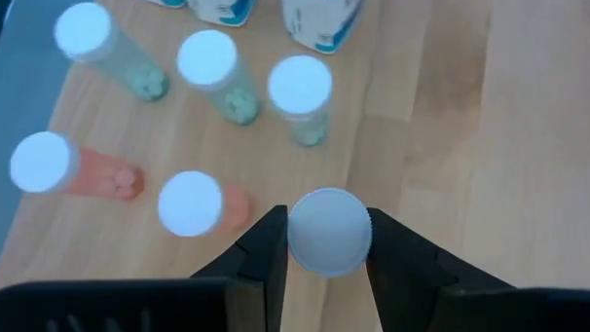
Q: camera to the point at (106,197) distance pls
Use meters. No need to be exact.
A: 0.18 meters.
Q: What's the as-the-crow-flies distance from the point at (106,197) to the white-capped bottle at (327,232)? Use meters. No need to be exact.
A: 0.14 meters.
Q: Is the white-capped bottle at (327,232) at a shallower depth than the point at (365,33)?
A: Yes.
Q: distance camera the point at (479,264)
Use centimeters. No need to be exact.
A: 21 centimeters.
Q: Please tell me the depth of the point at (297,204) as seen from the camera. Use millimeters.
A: 94 millimeters.
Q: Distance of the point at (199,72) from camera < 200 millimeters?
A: Yes.
